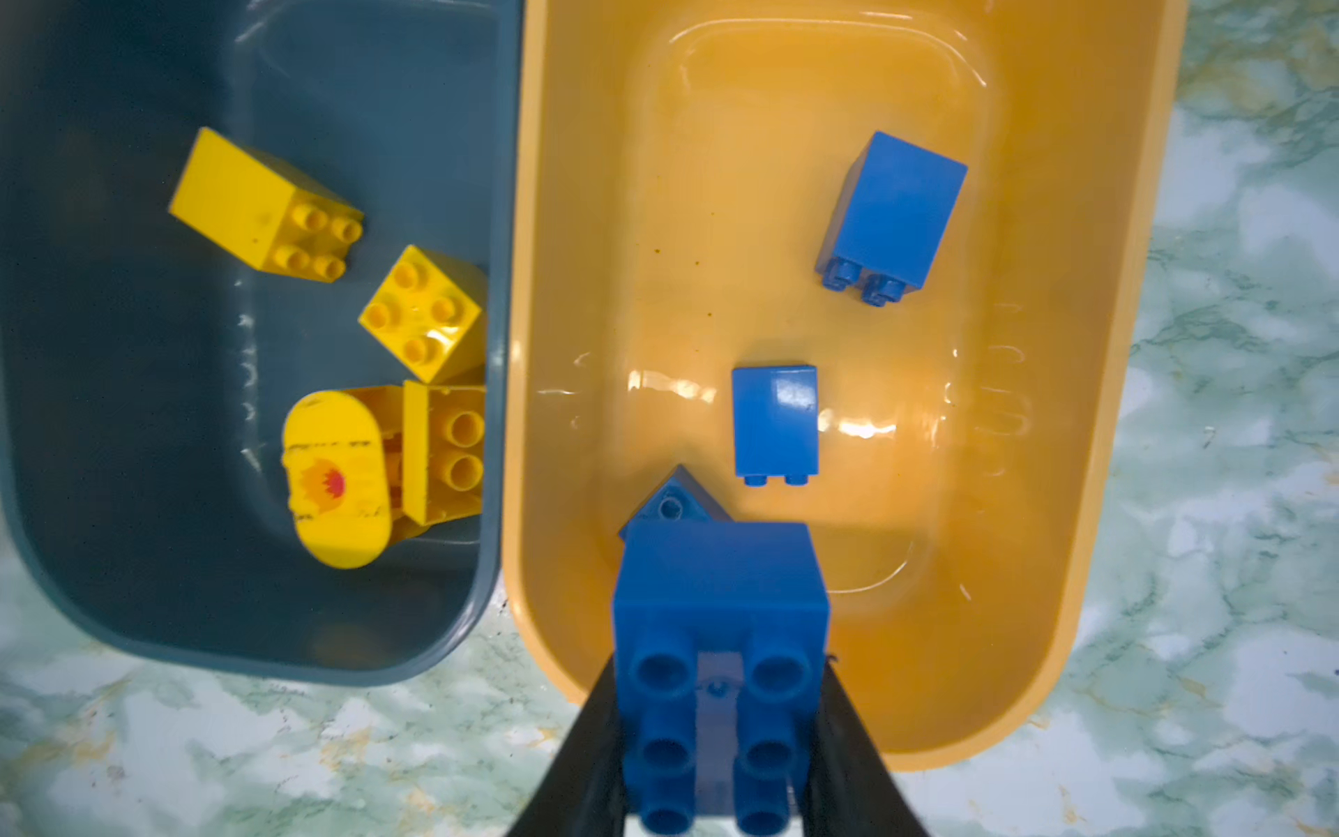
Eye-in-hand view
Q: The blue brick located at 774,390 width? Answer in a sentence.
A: The breadth of the blue brick located at 774,390 is about 31 mm.
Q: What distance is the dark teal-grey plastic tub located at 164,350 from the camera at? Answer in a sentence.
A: The dark teal-grey plastic tub located at 164,350 lies at roughly 180 mm from the camera.
